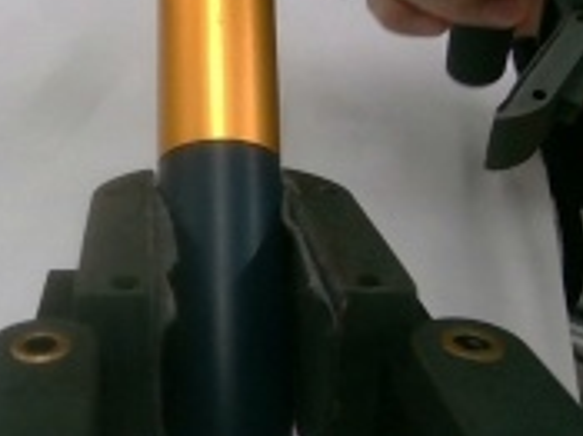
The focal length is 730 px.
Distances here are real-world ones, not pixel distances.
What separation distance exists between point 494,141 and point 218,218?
0.123 m

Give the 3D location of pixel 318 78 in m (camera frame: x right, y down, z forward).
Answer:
(0.013, -0.075, 0.394)

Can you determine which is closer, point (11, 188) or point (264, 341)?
point (264, 341)

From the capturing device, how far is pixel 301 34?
42.7 centimetres

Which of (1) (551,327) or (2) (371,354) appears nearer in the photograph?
(2) (371,354)

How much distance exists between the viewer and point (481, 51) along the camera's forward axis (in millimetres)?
291

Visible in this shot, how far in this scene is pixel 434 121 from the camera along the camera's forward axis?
39.8cm

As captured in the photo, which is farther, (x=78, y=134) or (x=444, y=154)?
(x=444, y=154)

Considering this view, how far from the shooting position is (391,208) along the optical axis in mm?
324

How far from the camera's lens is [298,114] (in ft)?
1.179

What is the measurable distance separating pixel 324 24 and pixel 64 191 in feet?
0.791

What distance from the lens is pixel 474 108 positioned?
425mm

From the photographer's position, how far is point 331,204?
87mm

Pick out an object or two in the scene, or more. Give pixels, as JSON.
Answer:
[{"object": "makeup brush", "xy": [214, 21]}]

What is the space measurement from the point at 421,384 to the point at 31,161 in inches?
9.09

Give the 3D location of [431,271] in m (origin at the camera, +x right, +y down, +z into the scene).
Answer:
(0.052, 0.020, 0.299)

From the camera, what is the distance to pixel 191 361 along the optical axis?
77 millimetres

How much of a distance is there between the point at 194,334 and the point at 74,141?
0.224 meters
